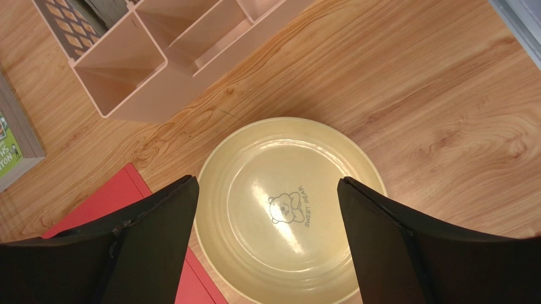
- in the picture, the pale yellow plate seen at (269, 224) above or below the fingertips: below
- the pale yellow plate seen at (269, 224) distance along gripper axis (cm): 4.6
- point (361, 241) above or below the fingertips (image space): below
